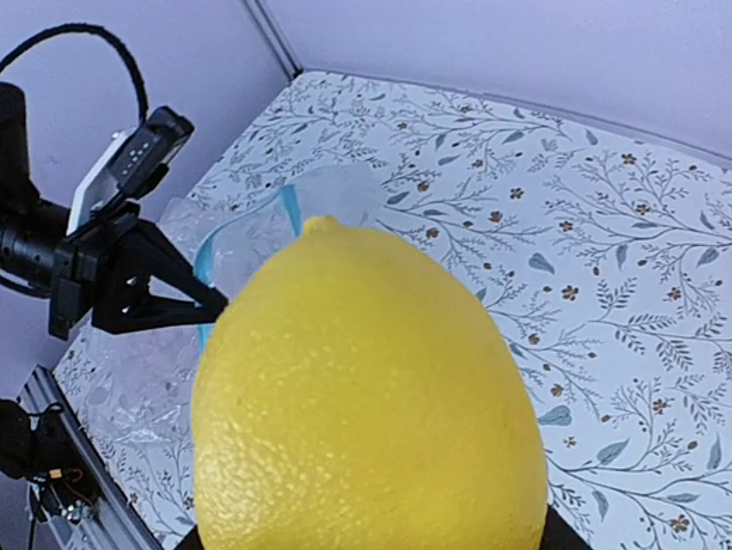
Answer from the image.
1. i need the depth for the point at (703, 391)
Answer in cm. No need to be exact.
34 cm
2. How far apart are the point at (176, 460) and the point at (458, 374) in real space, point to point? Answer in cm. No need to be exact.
53 cm
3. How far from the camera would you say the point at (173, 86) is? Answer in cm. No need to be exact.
72 cm
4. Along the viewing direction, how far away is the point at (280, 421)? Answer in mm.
61 mm
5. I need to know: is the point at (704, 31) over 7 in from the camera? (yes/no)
yes
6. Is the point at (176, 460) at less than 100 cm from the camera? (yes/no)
yes
